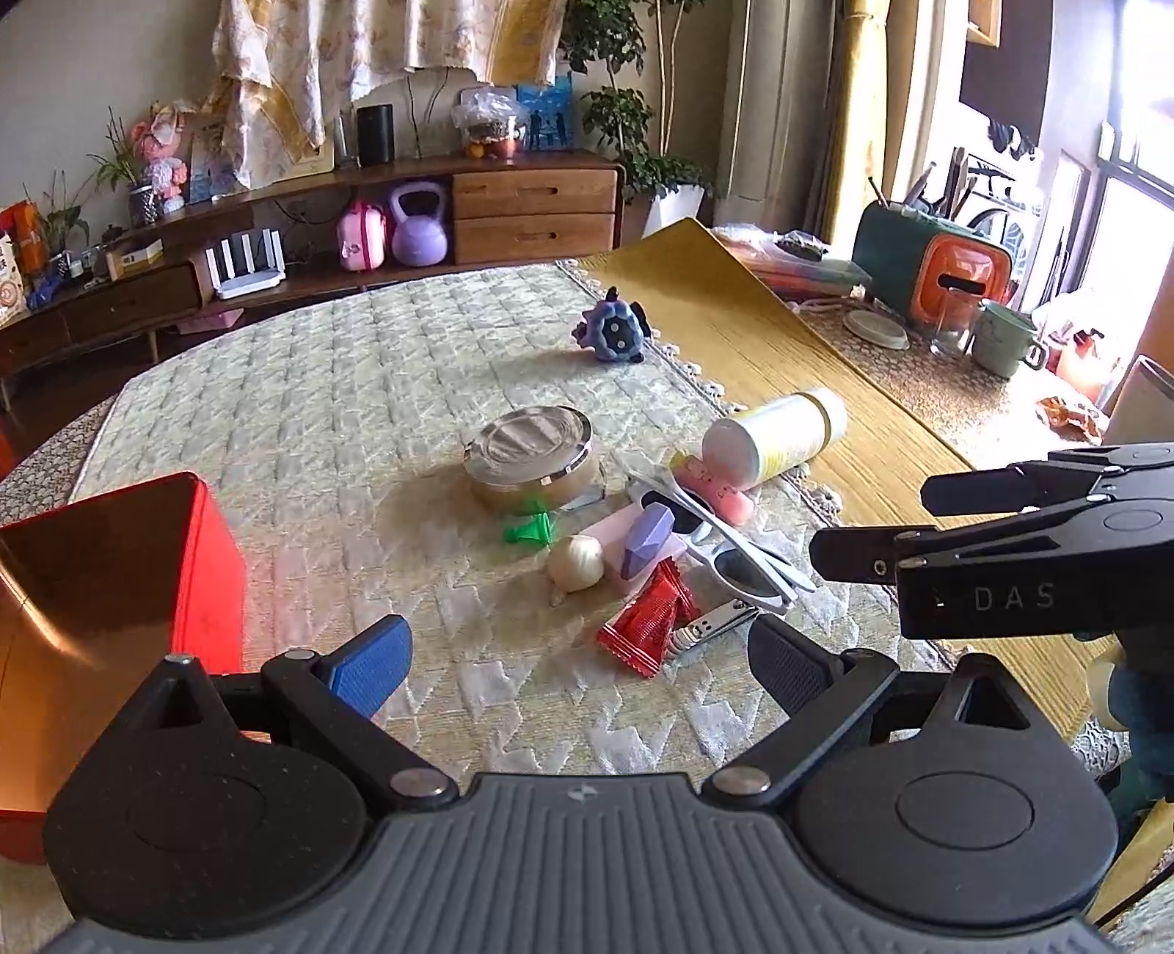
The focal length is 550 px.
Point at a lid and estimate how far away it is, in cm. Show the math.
Position in the image: (540, 442)
Opposite edges: (465, 455), (591, 435)
Size in the image = √((591 − 465)² + (455 − 435)²) = 128 px
True size ≈ 7.3 cm
Distance = focal length × true size ÷ size in the image = 550 × 7.3 ÷ 128 = 31.4 cm
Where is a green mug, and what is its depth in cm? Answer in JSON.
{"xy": [1004, 336], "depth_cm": 48.9}
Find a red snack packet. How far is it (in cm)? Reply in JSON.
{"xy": [633, 637], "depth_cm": 23.3}
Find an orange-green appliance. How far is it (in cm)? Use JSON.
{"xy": [915, 256], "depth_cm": 51.7}
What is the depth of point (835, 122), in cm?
125.4
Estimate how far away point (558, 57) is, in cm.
132.5
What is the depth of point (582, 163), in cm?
148.4
